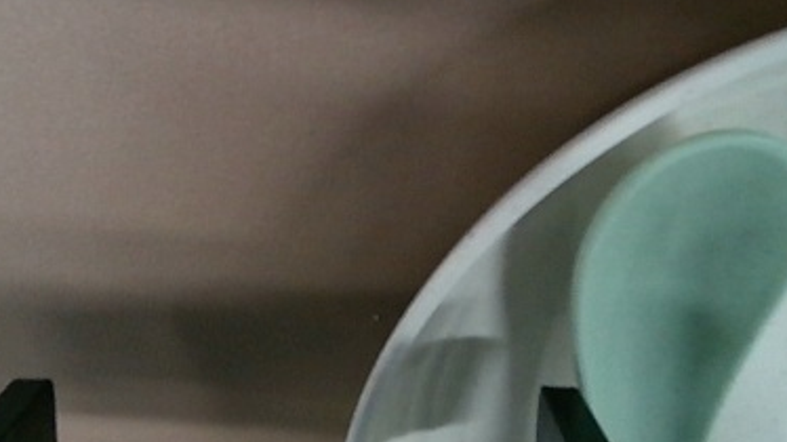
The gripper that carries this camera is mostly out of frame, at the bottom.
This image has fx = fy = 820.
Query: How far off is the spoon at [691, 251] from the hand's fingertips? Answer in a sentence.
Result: The spoon at [691, 251] sits 8.4 centimetres from the gripper's fingertips.
